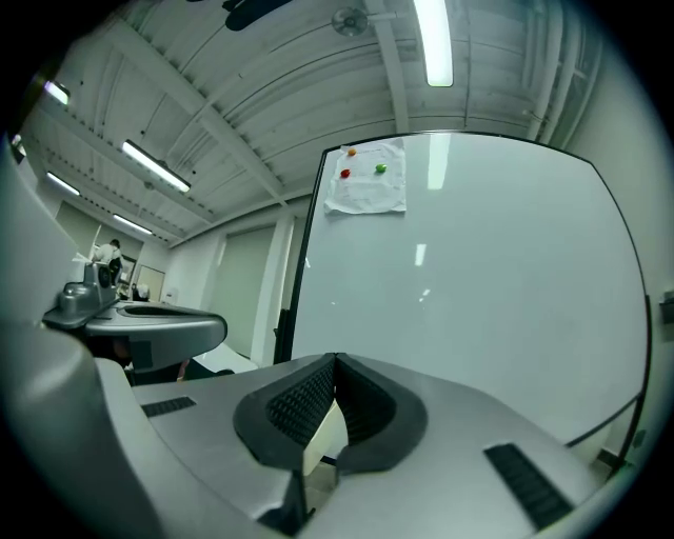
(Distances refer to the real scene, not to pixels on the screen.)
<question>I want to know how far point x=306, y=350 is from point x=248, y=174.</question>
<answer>I get 240.5 centimetres.</answer>
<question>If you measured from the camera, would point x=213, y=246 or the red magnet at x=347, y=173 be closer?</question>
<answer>The red magnet at x=347, y=173 is nearer.</answer>
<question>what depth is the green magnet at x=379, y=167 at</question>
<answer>It's 37.3 centimetres away.</answer>
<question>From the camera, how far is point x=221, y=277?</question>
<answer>Depth: 256.9 centimetres.</answer>
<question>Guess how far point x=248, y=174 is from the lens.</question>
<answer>Point x=248, y=174 sits about 180.6 centimetres away.</answer>
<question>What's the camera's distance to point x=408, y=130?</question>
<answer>107.0 centimetres from the camera.</answer>
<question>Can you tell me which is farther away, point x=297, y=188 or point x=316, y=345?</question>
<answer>Point x=297, y=188 is further away.</answer>
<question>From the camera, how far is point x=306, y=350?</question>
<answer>Its depth is about 30.1 centimetres.</answer>
